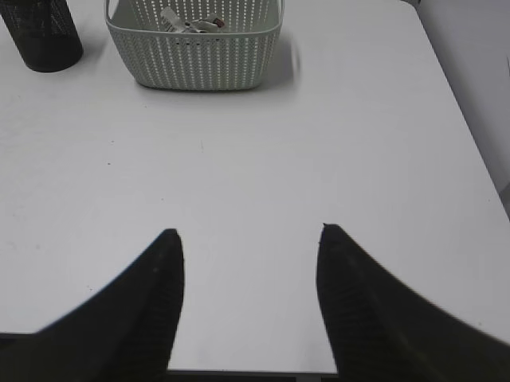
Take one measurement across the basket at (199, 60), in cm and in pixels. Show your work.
Actual span ≈ 18.4 cm
Edges: (115, 45), (275, 45)
Apparent span = 275 - 115 = 160 px
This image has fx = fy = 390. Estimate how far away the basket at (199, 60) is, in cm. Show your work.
Distance from the camera = focal length * actual span / apparent span = 390 * 18.4 / 160 = 44.8 cm
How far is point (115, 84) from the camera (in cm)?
50.9
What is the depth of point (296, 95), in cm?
50.3
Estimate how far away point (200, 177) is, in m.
0.417
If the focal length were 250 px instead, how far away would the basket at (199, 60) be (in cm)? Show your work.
Distance from the camera = focal length * actual span / apparent span = 250 * 18.4 / 160 = 28.8 cm
